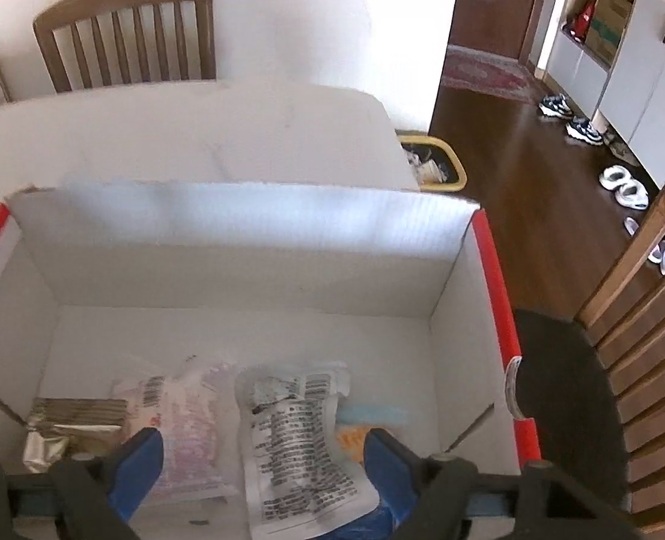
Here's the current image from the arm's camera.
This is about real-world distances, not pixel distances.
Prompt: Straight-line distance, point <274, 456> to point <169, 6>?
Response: 43.0 in

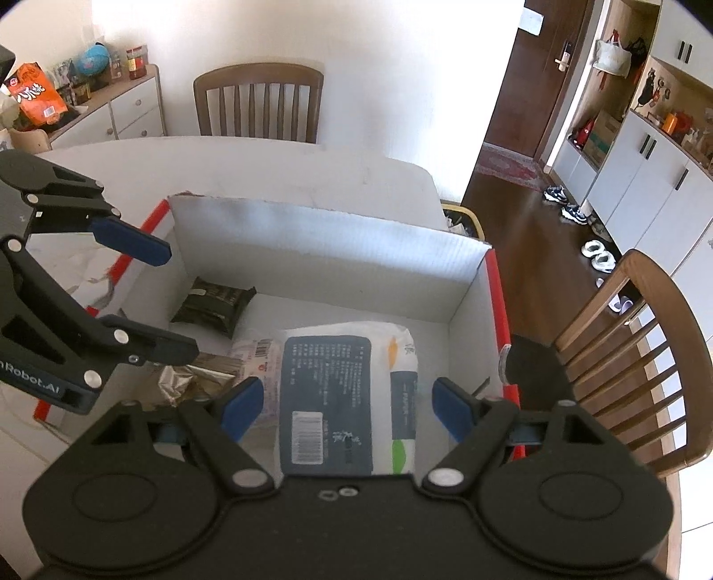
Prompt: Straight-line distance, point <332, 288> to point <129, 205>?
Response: 13.8 in

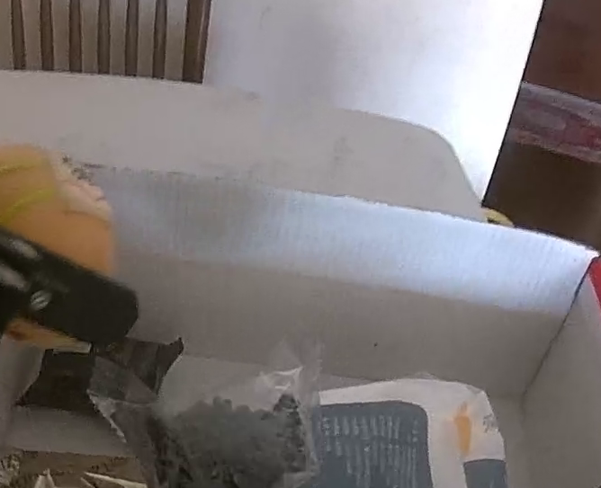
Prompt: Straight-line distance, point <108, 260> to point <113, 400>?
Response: 2.7 in

